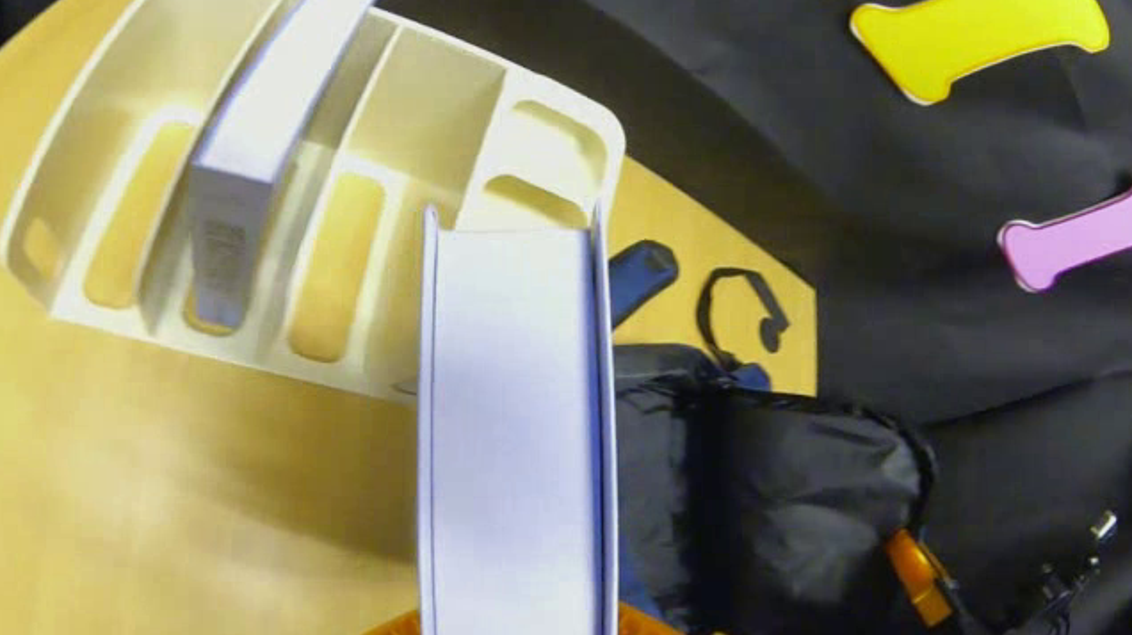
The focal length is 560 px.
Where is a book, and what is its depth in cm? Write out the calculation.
Position in the image: (511, 511)
Endpoints: (416, 540), (616, 536)
Size in the image = √((616 - 416)² + (540 - 536)²) = 200 px
Real size ≈ 3.7 cm
Distance = focal length × real size / size in the image = 560 × 3.7 / 200 = 10.4 cm
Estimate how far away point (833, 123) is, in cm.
45.3
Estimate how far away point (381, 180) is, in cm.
40.7
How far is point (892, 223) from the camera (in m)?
0.575
